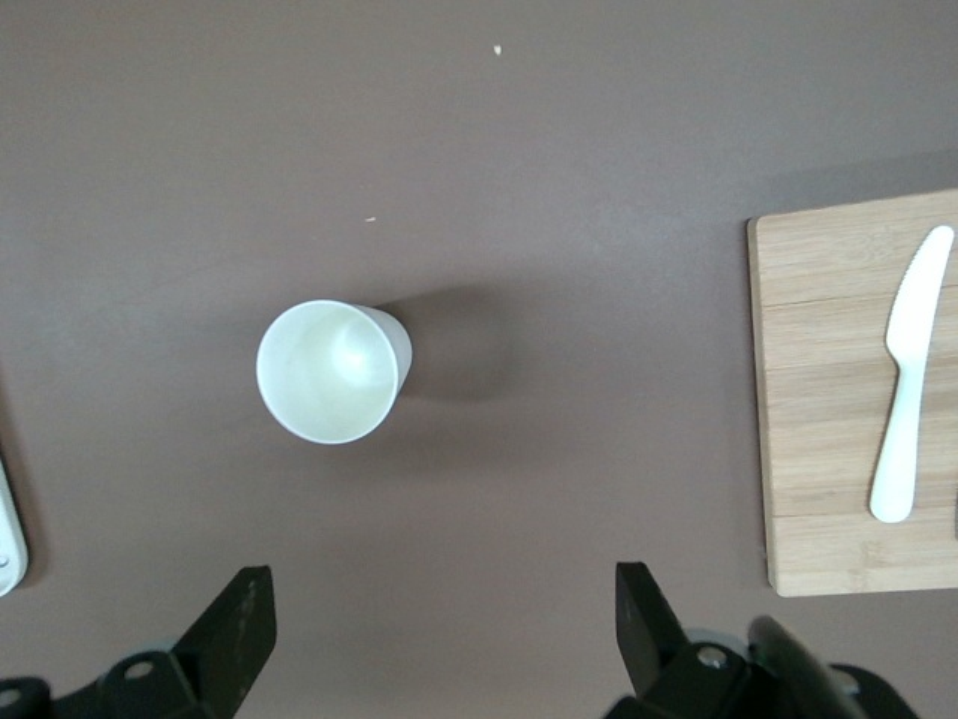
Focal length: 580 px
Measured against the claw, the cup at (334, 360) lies left.
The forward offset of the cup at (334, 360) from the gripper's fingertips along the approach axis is 22.3 centimeters.
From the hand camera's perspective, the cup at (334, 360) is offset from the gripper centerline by 3.5 centimeters up.
